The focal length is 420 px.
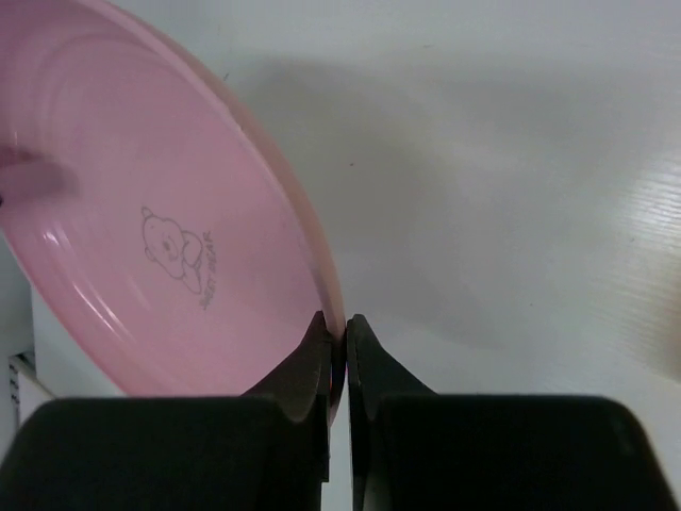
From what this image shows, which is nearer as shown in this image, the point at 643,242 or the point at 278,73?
the point at 643,242

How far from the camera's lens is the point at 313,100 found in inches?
11.21

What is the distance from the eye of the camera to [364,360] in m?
0.10

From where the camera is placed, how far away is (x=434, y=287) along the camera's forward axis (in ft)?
0.87

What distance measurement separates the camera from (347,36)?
26.3cm

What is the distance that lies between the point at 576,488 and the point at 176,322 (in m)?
0.18

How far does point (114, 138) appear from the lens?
0.505 ft

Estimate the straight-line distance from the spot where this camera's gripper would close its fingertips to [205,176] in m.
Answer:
0.07

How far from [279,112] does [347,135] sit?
60 millimetres

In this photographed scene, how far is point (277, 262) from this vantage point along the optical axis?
0.441 ft

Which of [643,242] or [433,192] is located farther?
[433,192]

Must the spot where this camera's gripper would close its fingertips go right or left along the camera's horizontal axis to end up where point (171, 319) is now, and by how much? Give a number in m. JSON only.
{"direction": "left", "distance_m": 0.075}

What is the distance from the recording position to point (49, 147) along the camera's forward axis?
17.3 cm

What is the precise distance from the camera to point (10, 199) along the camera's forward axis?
0.19 meters

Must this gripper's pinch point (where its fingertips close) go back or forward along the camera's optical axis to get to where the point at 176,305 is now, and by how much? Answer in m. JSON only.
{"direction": "forward", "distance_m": 0.031}

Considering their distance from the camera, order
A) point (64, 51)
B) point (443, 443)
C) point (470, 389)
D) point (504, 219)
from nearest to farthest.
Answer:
point (443, 443)
point (64, 51)
point (504, 219)
point (470, 389)

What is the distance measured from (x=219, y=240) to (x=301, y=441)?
4.38 inches

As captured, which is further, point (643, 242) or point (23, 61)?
point (643, 242)

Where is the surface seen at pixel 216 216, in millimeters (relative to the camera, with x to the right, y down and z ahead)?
(-45, -15, 143)

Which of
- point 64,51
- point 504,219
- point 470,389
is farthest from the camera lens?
point 470,389

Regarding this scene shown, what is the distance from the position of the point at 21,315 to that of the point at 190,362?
2.219 ft

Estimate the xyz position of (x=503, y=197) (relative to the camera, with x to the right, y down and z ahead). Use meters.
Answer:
(0.087, -0.035, 0.233)

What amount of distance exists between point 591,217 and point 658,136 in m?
0.05

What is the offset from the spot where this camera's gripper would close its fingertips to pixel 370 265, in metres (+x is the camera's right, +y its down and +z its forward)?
(0.018, -0.018, 0.137)

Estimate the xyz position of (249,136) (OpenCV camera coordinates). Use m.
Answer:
(-0.024, -0.030, 0.101)

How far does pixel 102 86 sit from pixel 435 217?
182 mm

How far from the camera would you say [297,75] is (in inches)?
11.32
